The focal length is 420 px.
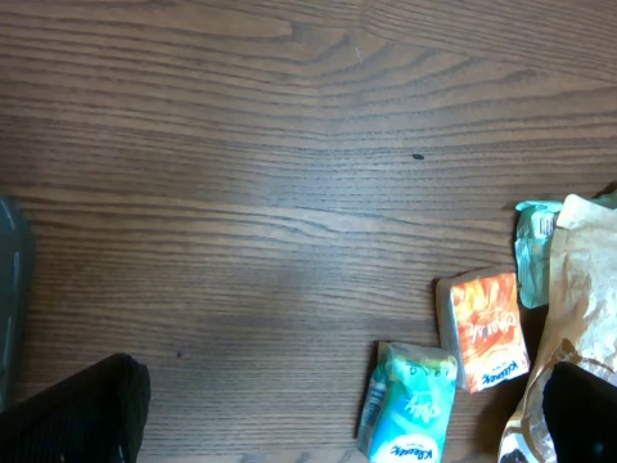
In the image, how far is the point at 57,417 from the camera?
0.073 metres

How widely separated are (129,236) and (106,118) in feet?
0.233

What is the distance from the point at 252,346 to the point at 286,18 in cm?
21.4

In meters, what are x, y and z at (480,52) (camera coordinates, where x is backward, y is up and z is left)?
(-0.295, 0.132, -0.126)

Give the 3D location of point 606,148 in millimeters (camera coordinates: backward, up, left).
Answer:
(-312, 66, -238)

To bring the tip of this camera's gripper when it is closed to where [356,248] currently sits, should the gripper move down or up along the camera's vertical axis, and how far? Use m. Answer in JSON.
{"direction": "up", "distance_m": 0.022}

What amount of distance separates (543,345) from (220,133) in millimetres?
261

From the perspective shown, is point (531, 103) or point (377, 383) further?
point (531, 103)

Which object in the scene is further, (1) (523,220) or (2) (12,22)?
(1) (523,220)

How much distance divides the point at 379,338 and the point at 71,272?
0.647 ft

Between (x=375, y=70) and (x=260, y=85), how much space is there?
0.262 ft

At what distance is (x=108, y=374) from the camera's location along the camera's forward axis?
0.288 ft

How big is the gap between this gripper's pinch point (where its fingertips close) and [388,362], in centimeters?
18.0

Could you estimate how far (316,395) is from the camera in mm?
279

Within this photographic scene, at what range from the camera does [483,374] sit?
0.884 ft

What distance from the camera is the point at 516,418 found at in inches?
10.82

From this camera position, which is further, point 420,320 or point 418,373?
point 420,320

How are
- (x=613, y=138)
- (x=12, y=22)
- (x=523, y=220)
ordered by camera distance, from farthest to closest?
(x=613, y=138), (x=523, y=220), (x=12, y=22)

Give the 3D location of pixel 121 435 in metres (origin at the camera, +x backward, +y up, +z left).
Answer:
(-0.093, -0.044, 0.040)

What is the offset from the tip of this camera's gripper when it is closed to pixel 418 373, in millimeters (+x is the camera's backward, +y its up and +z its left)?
(-159, -54, -61)

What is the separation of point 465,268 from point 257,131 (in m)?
0.174

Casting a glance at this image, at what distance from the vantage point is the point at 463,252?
11.58 inches

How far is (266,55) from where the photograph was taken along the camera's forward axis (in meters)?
0.273

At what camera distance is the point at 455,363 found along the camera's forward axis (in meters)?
0.264

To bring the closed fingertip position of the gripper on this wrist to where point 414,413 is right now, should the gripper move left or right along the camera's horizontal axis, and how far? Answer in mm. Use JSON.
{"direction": "right", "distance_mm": 59}

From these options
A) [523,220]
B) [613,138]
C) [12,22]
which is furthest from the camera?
[613,138]

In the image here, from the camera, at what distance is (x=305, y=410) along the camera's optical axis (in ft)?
0.913
